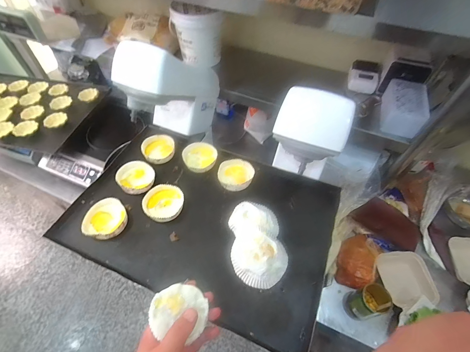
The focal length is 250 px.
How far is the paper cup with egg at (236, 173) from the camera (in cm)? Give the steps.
Edge pixels: (217, 174), (254, 174)
Real size ≈ 10.0 cm
Size in the image = 254 - 217 = 37 px
Distance = focal length × real size / size in the image = 250 × 10.0 / 37 = 67.6 cm
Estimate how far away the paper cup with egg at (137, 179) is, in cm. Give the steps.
Edge pixels: (114, 177), (155, 177)
Real size ≈ 10.7 cm
Size in the image = 155 - 114 = 41 px
Distance = focal length × real size / size in the image = 250 × 10.7 / 41 = 65.2 cm
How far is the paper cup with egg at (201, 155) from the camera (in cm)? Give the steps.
Edge pixels: (181, 156), (217, 156)
Real size ≈ 10.1 cm
Size in the image = 217 - 181 = 36 px
Distance = focal length × real size / size in the image = 250 × 10.1 / 36 = 70.1 cm
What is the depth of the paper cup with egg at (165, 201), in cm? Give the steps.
Edge pixels: (141, 202), (184, 202)
Real size ≈ 10.6 cm
Size in the image = 184 - 141 = 43 px
Distance = focal length × real size / size in the image = 250 × 10.6 / 43 = 61.6 cm
